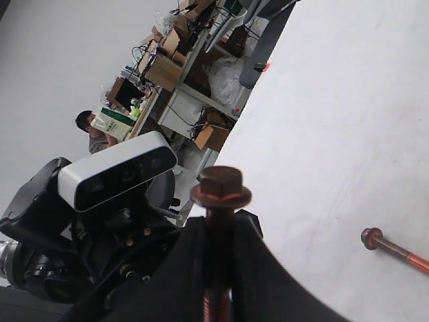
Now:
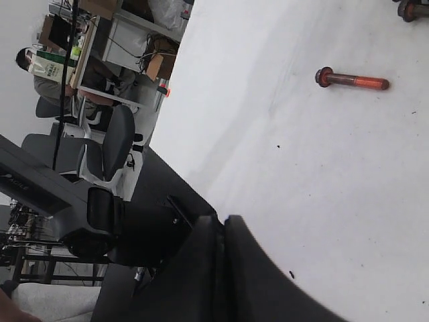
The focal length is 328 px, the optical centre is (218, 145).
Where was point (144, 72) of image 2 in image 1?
[193, 139]
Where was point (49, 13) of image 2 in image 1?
[120, 76]
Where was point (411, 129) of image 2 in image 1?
out of view
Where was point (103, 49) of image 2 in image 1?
[160, 114]
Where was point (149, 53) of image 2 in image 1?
[201, 124]
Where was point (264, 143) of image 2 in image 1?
hidden
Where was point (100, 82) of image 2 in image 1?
hidden
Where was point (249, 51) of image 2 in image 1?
[292, 172]
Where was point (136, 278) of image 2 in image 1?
out of view
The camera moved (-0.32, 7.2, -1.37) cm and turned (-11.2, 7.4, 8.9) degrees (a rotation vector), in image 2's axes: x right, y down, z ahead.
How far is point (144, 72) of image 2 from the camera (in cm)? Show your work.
Same point in image 1: (193, 139)
Lens distortion: small
Without the rotation = (193, 139) rotated by (11.2, -7.4, -8.9) degrees = (143, 81)
Disparity in y = 81 - 72 = 9 px, too small to triangulate
Estimated depth ≈ 244.2 cm
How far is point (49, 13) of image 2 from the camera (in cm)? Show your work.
Same point in image 1: (120, 76)
Lens distortion: small
Without the rotation = (120, 76) rotated by (11.2, -7.4, -8.9) degrees = (48, 22)
Disparity in y = 22 - 13 = 9 px, too small to triangulate
Estimated depth ≈ 287.5 cm
